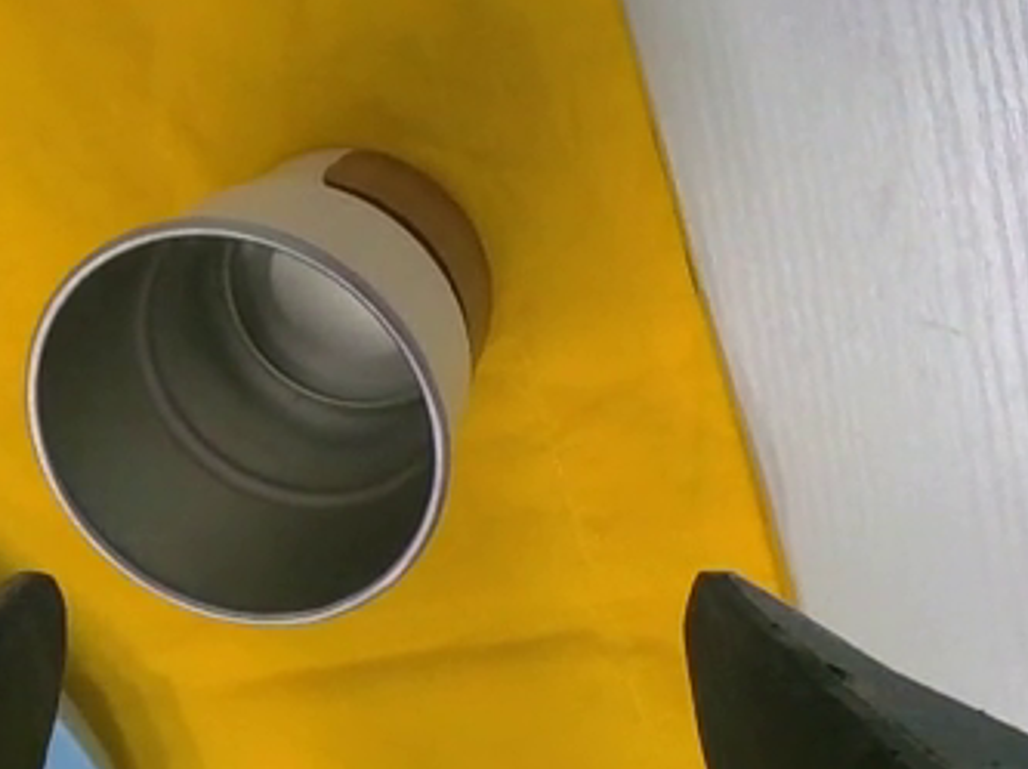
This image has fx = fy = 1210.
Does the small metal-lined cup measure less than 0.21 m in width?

yes

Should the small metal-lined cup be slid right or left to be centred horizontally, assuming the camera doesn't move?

right

